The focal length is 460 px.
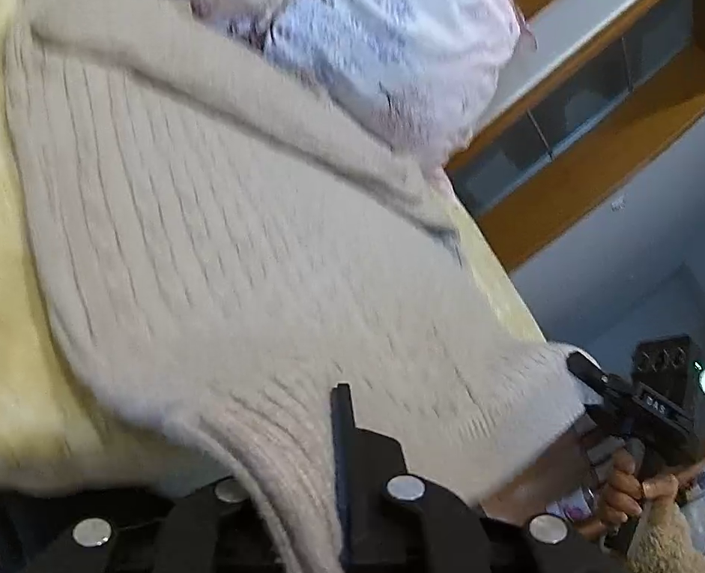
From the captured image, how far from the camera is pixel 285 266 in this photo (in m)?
0.22

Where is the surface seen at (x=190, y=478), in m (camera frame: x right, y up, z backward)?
(-0.050, -0.060, -0.129)

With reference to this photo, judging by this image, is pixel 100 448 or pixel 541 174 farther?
pixel 541 174

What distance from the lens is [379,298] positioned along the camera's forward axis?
27.5 centimetres

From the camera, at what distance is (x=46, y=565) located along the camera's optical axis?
0.05 m

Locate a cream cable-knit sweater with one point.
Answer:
(203, 218)

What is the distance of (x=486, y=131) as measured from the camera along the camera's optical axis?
3.368 feet

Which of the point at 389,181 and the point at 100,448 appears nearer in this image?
the point at 100,448

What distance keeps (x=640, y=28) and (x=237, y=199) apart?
186.5 cm

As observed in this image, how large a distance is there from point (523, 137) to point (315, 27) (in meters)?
1.42

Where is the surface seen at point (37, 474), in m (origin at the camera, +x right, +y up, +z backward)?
(-0.084, -0.051, -0.095)

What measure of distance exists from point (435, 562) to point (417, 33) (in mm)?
601

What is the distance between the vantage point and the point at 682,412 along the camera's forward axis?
0.32 meters

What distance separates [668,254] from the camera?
11.175 feet

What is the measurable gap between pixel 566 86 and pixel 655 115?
499 mm

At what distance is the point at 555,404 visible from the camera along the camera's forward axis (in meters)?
0.32

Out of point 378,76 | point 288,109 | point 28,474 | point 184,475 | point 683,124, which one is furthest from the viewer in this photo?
point 683,124

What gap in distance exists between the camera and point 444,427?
0.23m
